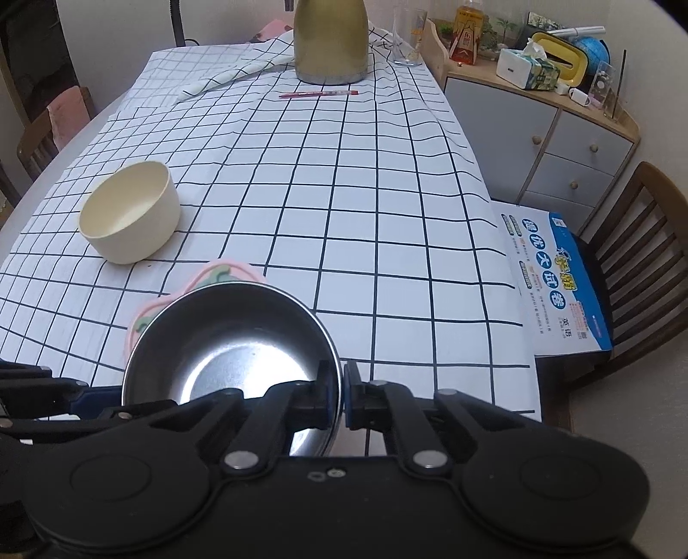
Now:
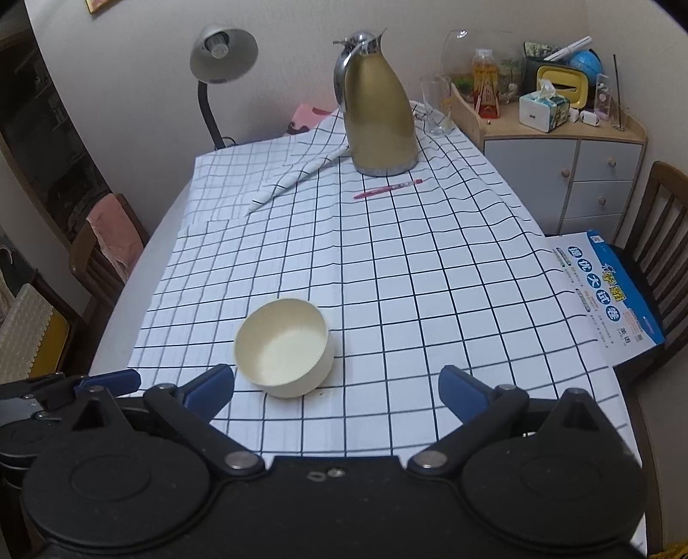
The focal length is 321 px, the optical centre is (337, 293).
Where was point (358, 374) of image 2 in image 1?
[193, 251]
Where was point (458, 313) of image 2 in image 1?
[332, 209]
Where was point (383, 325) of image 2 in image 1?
[242, 207]
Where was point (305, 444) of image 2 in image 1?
[117, 316]
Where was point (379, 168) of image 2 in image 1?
[317, 75]
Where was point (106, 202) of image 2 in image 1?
[68, 94]
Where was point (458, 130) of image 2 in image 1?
[424, 66]
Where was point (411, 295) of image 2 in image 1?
[287, 183]
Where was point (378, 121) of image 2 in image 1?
[325, 27]
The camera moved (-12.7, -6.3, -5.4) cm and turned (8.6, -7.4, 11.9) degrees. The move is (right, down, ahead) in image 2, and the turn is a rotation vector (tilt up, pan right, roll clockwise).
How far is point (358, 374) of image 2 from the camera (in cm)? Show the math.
In image 1: (193, 251)
Lens distortion: too large to triangulate
Depth by eye ~ 35.9 cm
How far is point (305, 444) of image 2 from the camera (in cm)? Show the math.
In image 1: (117, 316)
Lens distortion: too large to triangulate
Depth by eye ~ 31.7 cm
